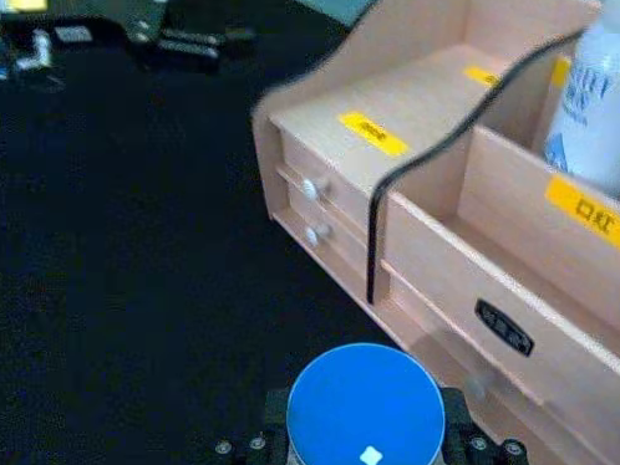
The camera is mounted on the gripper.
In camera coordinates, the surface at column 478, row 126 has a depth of 0.245 m.
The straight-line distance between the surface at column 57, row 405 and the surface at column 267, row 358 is 0.112 m.
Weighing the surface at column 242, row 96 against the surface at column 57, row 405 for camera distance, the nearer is the surface at column 57, row 405.
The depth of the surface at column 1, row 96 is 0.512 m.
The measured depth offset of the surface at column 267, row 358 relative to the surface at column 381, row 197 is 0.042 m.
